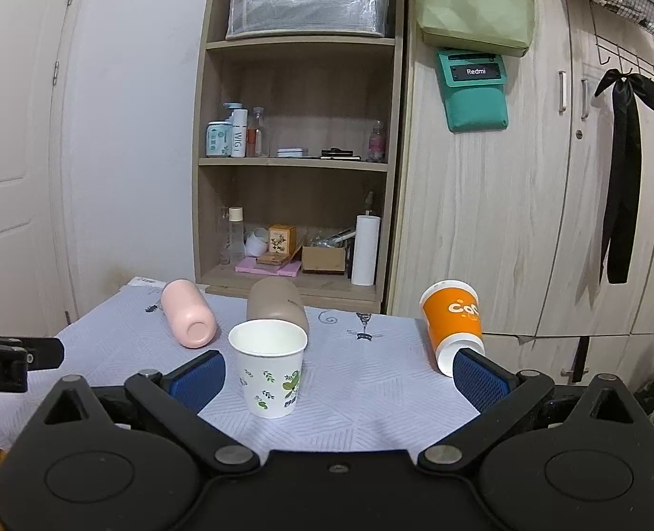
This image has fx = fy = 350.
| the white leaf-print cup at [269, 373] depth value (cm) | 30 |
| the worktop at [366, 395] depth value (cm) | 36 |
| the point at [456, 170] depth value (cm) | 68 |
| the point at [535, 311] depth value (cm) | 75 |
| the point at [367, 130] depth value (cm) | 99 |
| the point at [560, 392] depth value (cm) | 8 |
